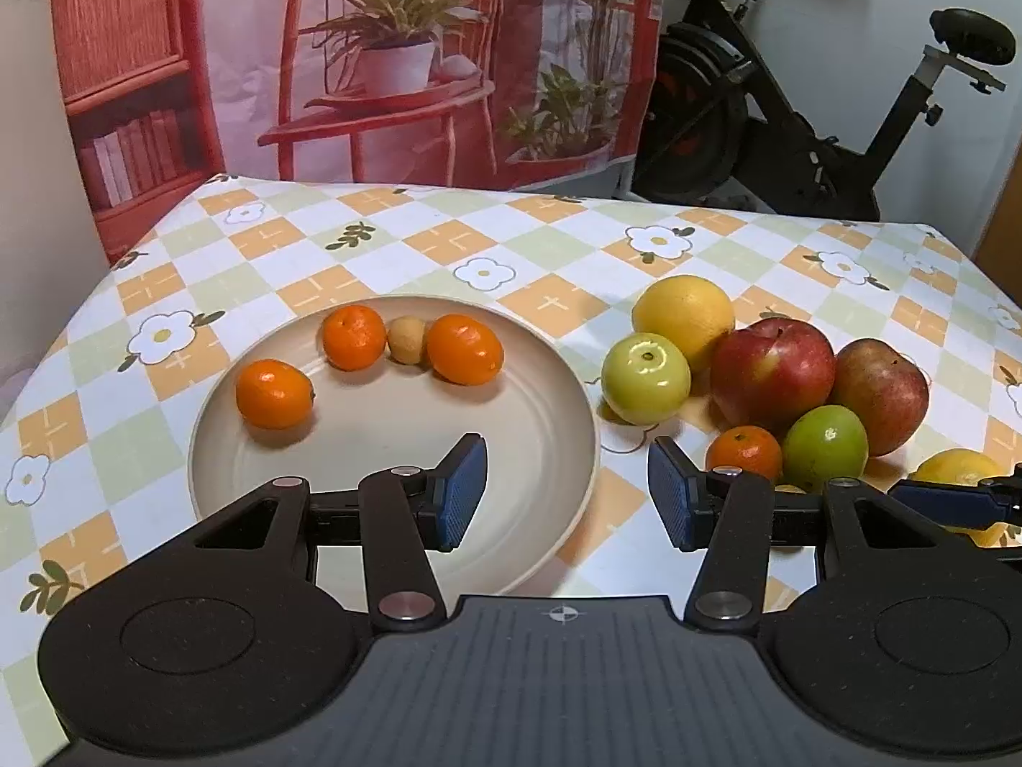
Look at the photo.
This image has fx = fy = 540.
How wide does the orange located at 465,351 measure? Around 4.3 cm
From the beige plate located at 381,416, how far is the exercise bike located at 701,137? Around 127.8 cm
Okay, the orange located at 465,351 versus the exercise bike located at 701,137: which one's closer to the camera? The orange
